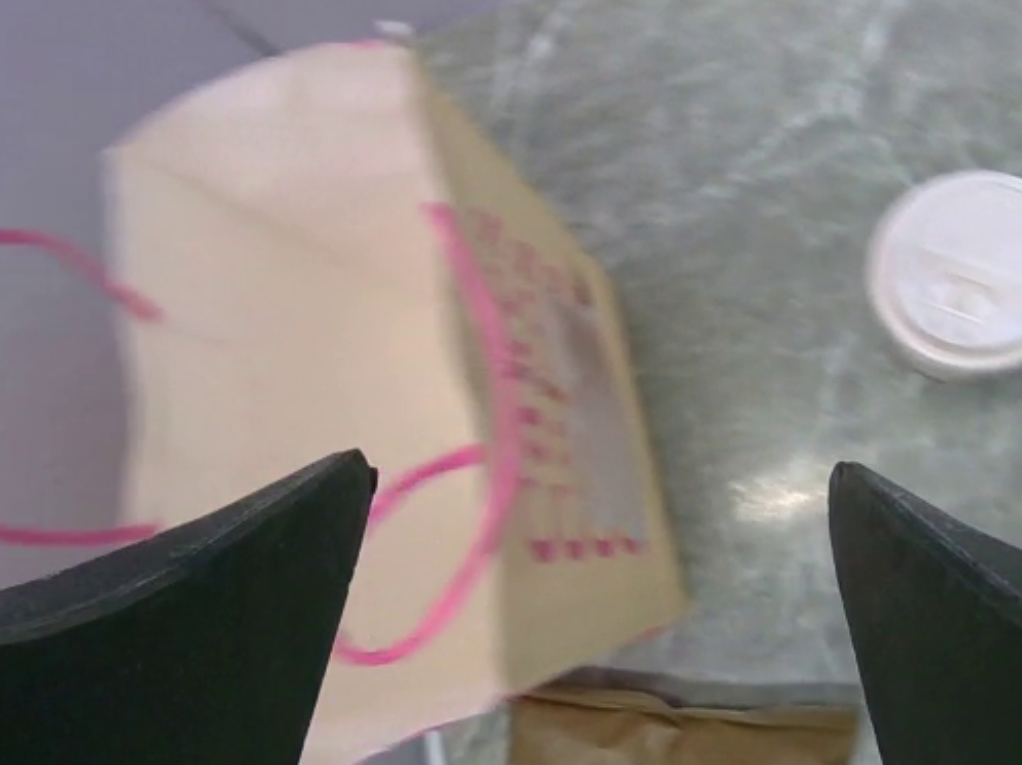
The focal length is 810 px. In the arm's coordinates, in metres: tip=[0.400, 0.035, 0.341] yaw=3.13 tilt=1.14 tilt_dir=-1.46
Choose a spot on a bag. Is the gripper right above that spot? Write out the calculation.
Bag: at (518, 497)
Where the gripper would land: (769, 543)
Gap right in the picture ≈ -0.054 m
Gap up in the picture ≈ 0.005 m
Picture right, in the arm's axes = (cos(yaw), sin(yaw)) = (cos(3.13), sin(3.13)) = (-1.000, 0.012)
Picture up, in the arm's axes = (-sin(yaw), cos(yaw)) = (-0.012, -1.000)
Move = gap right · picture right + gap up · picture up = -0.054 · (-1.000, 0.012) + 0.005 · (-0.012, -1.000) = (0.054, -0.006) m
Target = tip + move = (0.400, 0.035) + (0.054, -0.006) = (0.454, 0.029) m
Length of the move = √(0.054² + (-0.006)²) = 0.054 m
Lined up (within 0.02 m)? 0.054 ≥ 0.02, so no
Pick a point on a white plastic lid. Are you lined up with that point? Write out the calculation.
White plastic lid: at (979, 259)
Where the gripper would land: (769, 543)
Gap right in the picture ≈ 0.105 m
Gap up in the picture ≈ 0.114 m
Picture right, in the arm's axes = (cos(yaw), sin(yaw)) = (cos(3.13), sin(3.13)) = (-1.000, 0.012)
Picture up, in the arm's axes = (-sin(yaw), cos(yaw)) = (-0.012, -1.000)
Move = gap right · picture right + gap up · picture up = 0.105 · (-1.000, 0.012) + 0.114 · (-0.012, -1.000) = (-0.106, -0.113) m
Target = tip + move = (0.400, 0.035) + (-0.106, -0.113) = (0.294, -0.078) m
Length of the move = √((-0.106)² + (-0.113)²) = 0.155 m
Lined up (within 0.02 m)? 0.155 ≥ 0.02, so no
